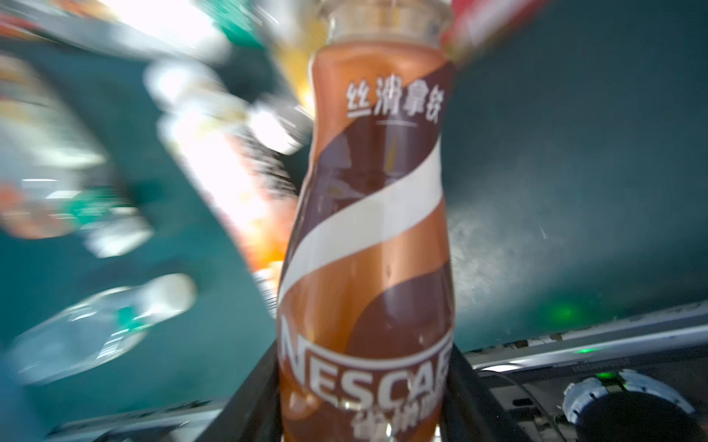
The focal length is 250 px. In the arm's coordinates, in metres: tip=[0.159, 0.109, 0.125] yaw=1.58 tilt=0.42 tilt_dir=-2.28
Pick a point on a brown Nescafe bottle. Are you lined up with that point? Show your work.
Brown Nescafe bottle: at (367, 309)
Spot straight below the gripper: (353, 344)
Error right in the image ≈ 0.013 m
Error up in the image ≈ 0.035 m
Image right, in the arm's axes = (cos(yaw), sin(yaw)) = (cos(1.58), sin(1.58)) = (-0.009, 1.000)
Image up, in the arm's axes = (-sin(yaw), cos(yaw)) = (-1.000, -0.009)
Move = error right × image right + error up × image up = 0.013 × (-0.009, 1.000) + 0.035 × (-1.000, -0.009) = (-0.035, 0.013) m
New position = tip + move = (0.159, 0.109) + (-0.035, 0.013) = (0.124, 0.122) m
Distance to move = √((-0.035)² + 0.013²) = 0.037 m
Lined up (within 0.02 m)? 0.037 ≥ 0.02, so no
